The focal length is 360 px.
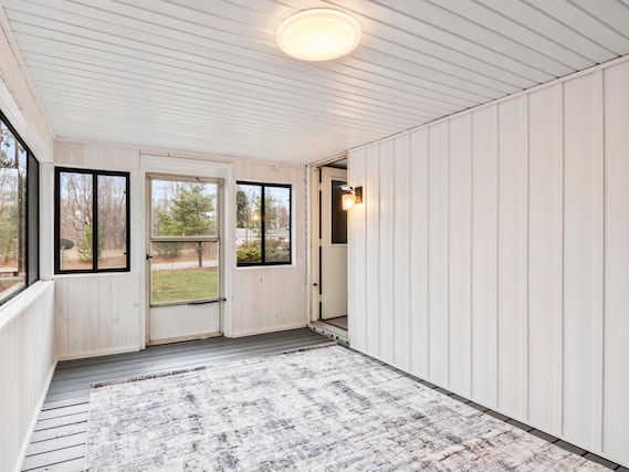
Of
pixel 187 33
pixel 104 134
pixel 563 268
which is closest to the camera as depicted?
pixel 187 33

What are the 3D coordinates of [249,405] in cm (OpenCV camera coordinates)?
(-54, 141, 296)

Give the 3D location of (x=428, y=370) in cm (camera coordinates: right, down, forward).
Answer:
(110, 131, 354)

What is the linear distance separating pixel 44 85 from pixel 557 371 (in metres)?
4.18

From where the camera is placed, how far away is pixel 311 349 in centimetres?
443

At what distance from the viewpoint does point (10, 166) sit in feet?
7.87

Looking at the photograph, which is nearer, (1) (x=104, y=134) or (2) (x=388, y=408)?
(2) (x=388, y=408)

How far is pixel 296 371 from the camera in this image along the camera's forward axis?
3.70 metres

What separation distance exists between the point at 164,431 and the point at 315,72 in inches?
107

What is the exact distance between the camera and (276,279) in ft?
17.5

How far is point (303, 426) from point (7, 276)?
2.27 metres

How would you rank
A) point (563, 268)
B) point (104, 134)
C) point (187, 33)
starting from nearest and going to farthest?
point (187, 33) < point (563, 268) < point (104, 134)

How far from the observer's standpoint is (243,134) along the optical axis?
150 inches

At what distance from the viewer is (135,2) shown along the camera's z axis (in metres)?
1.64

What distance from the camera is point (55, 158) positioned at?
3889mm

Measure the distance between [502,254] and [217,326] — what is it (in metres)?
3.79

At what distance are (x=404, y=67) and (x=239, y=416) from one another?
2.79 meters

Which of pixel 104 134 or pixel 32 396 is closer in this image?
pixel 32 396

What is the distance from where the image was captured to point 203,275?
4.98 metres

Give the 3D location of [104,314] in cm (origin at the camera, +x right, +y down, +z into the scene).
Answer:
(-249, 93, 415)

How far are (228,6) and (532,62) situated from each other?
1.87 m

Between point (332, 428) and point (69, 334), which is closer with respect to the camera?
point (332, 428)

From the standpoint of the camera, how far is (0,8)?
163 centimetres
